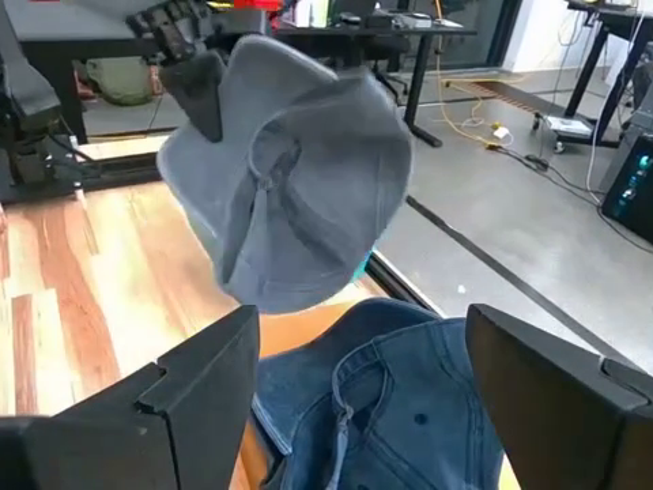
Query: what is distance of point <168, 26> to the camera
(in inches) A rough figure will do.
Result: 15
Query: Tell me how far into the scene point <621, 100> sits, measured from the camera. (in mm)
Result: 3288
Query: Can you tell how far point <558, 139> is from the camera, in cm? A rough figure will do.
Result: 343
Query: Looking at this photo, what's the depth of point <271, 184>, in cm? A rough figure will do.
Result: 36
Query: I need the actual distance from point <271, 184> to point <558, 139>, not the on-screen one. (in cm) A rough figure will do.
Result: 367
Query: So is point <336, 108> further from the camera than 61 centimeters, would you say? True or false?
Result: false
